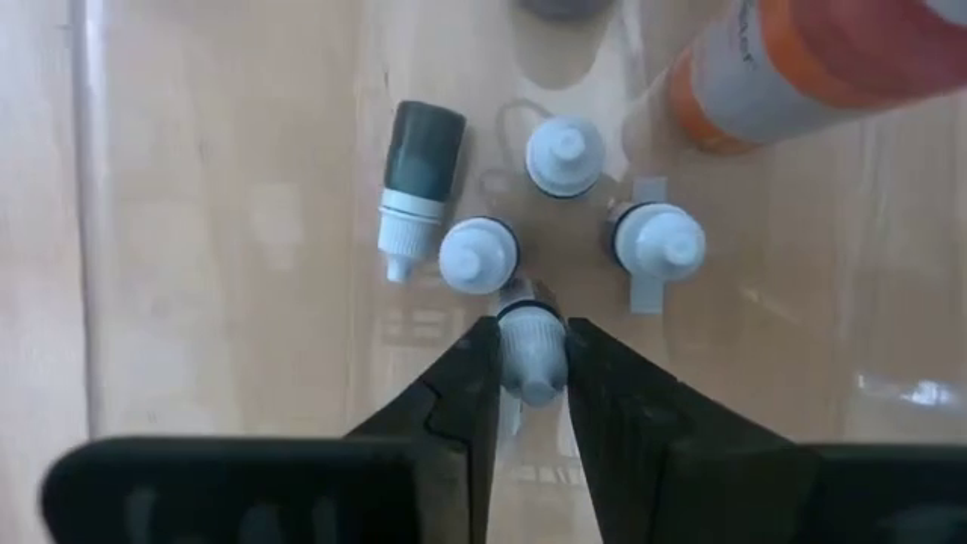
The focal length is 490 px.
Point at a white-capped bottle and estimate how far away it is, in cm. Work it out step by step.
Location: (565, 144)
Edges: (565, 117), (565, 197)
Apparent size = 197 - 117 = 80 px
Actual size ≈ 1.8 cm
Distance = focal length * actual size / apparent size = 490 * 1.8 / 80 = 11.0 cm
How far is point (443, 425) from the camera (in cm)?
6.2
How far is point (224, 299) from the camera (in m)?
0.16
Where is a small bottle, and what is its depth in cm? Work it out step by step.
Location: (428, 126)
Edges: (394, 281), (433, 106)
Apparent size = sqrt((433 - 394)^2 + (281 - 106)^2) = 179 px
Actual size ≈ 5.0 cm
Distance = focal length * actual size / apparent size = 490 * 5.0 / 179 = 13.7 cm
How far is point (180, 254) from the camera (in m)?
0.16
